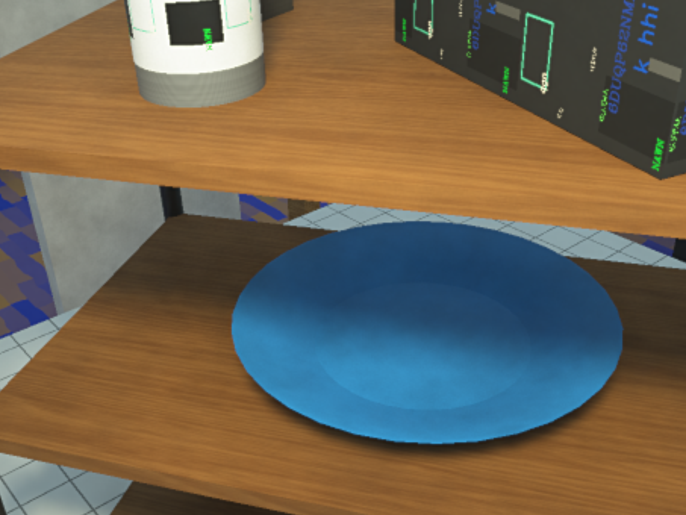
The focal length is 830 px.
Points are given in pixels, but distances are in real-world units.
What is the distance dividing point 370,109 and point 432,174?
0.227 feet

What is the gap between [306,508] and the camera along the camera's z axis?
0.388m

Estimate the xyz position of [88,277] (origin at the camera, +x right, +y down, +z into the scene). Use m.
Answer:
(-0.493, 0.040, 1.597)

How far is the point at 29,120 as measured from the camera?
0.354 metres

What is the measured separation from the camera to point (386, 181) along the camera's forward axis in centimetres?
29.2

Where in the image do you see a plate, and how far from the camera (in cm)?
(427, 332), 49.4 cm

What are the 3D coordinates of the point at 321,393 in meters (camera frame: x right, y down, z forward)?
(-0.011, 0.072, 0.438)

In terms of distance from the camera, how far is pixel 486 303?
20.40 inches

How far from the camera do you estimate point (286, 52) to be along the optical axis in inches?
16.80

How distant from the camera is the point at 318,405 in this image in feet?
1.374

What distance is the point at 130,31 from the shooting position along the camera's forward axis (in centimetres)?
36.0

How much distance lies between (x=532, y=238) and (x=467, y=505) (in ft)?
2.014

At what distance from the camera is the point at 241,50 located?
0.359 metres
